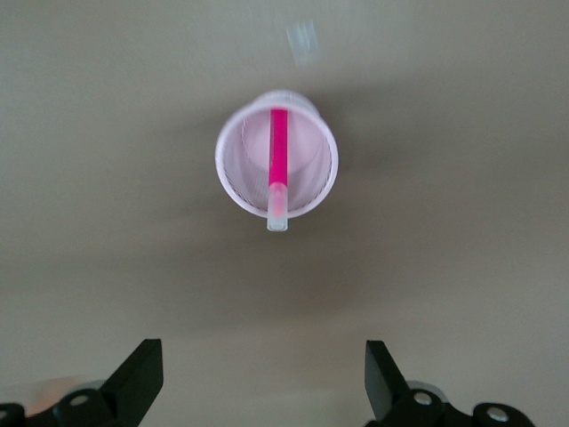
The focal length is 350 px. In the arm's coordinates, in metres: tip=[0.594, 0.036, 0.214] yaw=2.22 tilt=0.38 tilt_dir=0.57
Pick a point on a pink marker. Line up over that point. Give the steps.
Pink marker: pixel (277, 215)
Going straight down, the gripper lands at: (278, 232)
Error right in the picture ~ 0.000 m
Error up in the picture ~ 0.014 m
Picture right, in the arm's axes = (cos(yaw), sin(yaw)) = (cos(2.22), sin(2.22)) = (-0.605, 0.797)
Picture up, in the arm's axes = (-sin(yaw), cos(yaw)) = (-0.797, -0.605)
Move = error right * picture right + error up * picture up = 0.000 * (-0.605, 0.797) + 0.014 * (-0.797, -0.605) = (-0.011, -0.008) m
New position = tip + move = (0.594, 0.036) + (-0.011, -0.008) = (0.583, 0.028) m
Length of the move = sqrt((-0.011)**2 + (-0.008)**2) = 0.014 m
Lined up before the move (within 0.02 m)? 0.014 < 0.02, so yes
